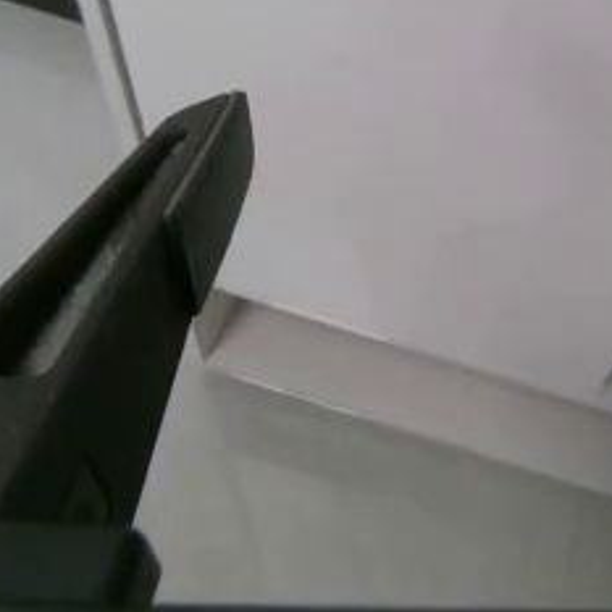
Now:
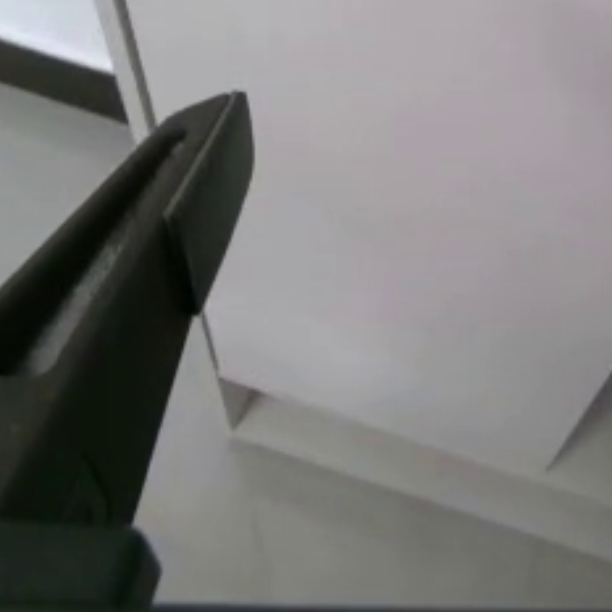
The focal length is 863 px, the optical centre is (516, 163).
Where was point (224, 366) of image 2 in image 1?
hidden
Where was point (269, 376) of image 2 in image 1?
[249, 285]
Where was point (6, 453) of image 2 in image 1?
on the gripper
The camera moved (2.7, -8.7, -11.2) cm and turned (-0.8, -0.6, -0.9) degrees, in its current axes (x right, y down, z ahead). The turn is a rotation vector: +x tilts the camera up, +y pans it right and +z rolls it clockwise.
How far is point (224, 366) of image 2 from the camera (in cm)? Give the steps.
Match in image 1: hidden, so can't triangulate
Depth ≈ 58.4 cm
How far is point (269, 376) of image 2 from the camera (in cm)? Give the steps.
Match in image 1: (249, 285)
Lens distortion: small
Without the rotation = (249, 285) rotated by (0.8, 0.6, 0.9) degrees = (258, 268)
Shift in y = 268 − 376 = -108 px
Pixels from centre = 268 − 163 = 105 px
Depth = (focal length × move down − pixels from centre × move ahead) ÷ shift = (863 × (-8.7) − 105 × (-11.2)) ÷ (-108) = (-7508.1 − (-1176)) ÷ (-108) = -6332.1 ÷ (-108) = 58.6 cm
